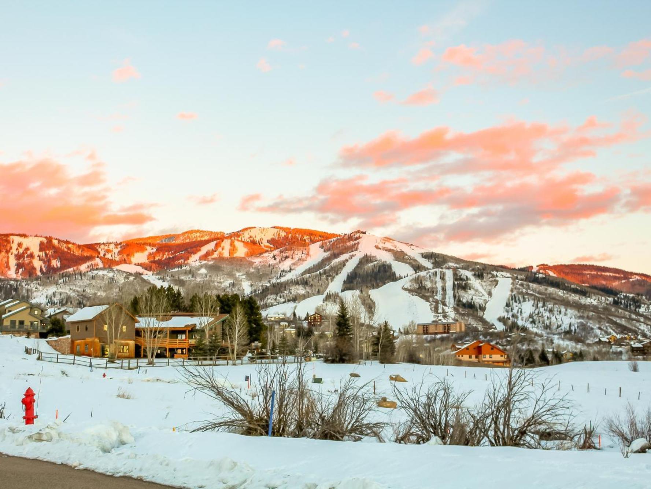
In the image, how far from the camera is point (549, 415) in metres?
15.6

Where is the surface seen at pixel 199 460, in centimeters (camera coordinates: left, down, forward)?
(206, 351, 977)

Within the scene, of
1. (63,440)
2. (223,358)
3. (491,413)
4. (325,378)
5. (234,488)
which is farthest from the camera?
(223,358)

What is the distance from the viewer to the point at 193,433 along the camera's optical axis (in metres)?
12.9

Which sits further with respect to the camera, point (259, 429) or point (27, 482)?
point (259, 429)

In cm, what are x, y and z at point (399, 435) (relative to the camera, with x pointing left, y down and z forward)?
(-182, 474, 1488)

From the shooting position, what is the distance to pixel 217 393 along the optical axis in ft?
45.1

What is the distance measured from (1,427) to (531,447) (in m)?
11.5

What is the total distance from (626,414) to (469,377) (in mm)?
27929

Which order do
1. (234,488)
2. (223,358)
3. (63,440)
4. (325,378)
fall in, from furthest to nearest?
1. (223,358)
2. (325,378)
3. (63,440)
4. (234,488)

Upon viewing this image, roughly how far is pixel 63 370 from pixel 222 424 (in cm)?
3770

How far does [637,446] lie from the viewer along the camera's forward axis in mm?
14560

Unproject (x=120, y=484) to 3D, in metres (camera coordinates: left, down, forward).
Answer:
(2.99, 3.50, 8.73)

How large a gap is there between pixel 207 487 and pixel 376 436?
20.4ft

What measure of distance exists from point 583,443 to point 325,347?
6211cm

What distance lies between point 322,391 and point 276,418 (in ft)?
97.8

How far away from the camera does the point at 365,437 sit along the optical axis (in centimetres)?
1457

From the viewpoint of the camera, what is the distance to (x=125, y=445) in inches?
451

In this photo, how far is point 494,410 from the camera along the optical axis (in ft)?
45.2

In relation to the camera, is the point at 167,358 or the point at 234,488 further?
the point at 167,358

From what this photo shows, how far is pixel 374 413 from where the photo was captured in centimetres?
2909

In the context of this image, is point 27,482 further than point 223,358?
No

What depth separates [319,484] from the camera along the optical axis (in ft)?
27.7
